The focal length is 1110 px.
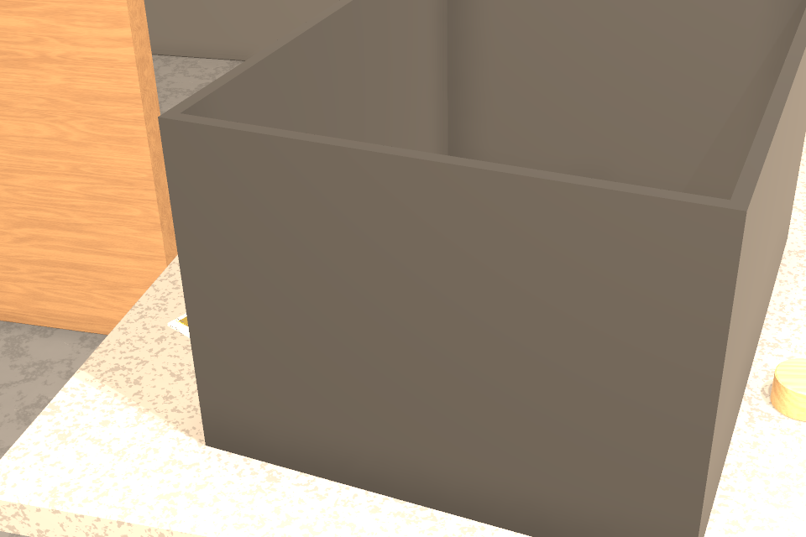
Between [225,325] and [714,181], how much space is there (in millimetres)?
449

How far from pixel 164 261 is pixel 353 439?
51.70 inches

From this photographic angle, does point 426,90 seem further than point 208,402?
Yes

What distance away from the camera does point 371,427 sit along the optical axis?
62.8 cm

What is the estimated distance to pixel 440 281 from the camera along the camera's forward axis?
0.560m

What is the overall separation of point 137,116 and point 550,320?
4.393 ft

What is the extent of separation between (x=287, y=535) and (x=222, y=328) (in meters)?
0.122

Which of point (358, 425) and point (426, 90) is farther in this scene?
point (426, 90)

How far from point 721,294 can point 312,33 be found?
0.330 m

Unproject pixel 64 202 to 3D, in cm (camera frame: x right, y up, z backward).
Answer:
(-57.3, 11.1, -188.4)

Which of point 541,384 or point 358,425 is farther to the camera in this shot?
point 358,425

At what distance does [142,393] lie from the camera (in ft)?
2.434

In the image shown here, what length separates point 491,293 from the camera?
0.551 meters

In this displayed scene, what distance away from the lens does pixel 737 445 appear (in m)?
0.682

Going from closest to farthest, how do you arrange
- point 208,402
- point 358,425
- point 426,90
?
point 358,425
point 208,402
point 426,90

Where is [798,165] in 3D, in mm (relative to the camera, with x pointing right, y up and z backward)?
(302, 79, -851)

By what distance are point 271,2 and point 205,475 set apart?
261.9cm

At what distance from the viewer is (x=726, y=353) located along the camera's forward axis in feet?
1.704

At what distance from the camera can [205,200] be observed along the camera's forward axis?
1.958 feet

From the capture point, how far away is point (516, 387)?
57.3cm

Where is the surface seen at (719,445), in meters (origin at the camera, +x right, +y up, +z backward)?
(0.168, -0.094, -0.591)

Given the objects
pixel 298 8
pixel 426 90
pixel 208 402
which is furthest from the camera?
pixel 298 8

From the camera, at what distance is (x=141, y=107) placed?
175.1 centimetres
